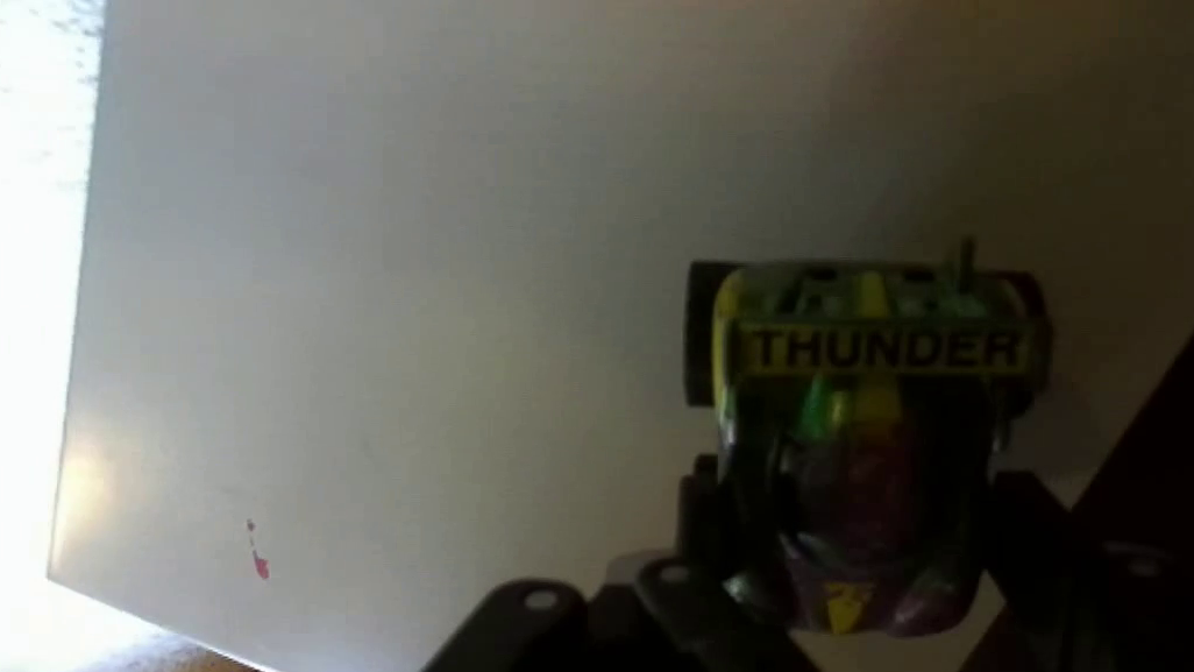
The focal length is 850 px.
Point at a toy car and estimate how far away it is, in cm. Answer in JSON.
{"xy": [862, 362], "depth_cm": 14.3}
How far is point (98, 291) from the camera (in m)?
0.225
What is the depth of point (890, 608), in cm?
16.4
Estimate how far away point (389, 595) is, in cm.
25.4
